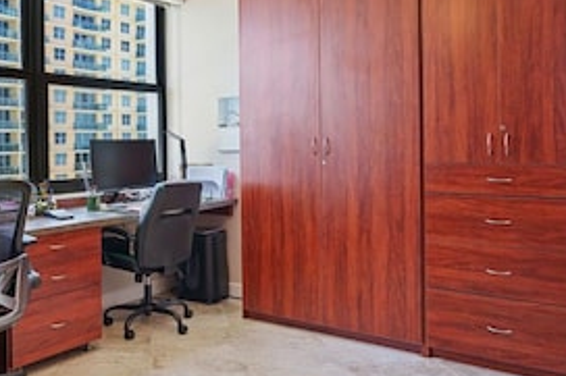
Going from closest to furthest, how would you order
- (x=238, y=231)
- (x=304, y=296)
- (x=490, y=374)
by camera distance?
(x=490, y=374) < (x=304, y=296) < (x=238, y=231)

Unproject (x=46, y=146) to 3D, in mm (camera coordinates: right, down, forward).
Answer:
(-1729, -306, 3958)

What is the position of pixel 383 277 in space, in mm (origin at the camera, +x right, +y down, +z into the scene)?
(581, 524, 3562)

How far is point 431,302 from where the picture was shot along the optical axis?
3.41 meters

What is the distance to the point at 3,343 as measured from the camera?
9.62ft

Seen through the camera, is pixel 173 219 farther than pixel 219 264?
No

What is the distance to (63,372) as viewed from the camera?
10.1 ft

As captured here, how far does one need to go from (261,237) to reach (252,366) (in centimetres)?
101

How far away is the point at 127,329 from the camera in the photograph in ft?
11.9

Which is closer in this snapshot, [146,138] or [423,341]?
[423,341]

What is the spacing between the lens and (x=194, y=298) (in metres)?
4.51

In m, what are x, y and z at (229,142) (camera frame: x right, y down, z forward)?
(-0.46, -0.39, 4.67)

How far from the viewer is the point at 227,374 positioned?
313 cm

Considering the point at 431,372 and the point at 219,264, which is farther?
the point at 219,264

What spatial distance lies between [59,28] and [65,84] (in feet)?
1.37

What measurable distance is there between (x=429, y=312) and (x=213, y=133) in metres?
2.27

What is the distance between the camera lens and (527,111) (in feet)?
10.0

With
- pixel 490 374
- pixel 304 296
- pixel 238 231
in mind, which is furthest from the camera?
pixel 238 231

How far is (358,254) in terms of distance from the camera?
11.9ft

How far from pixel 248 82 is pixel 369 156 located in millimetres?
1037

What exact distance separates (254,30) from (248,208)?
126cm

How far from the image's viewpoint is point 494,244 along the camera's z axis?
10.5ft

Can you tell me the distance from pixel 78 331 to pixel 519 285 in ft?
8.00
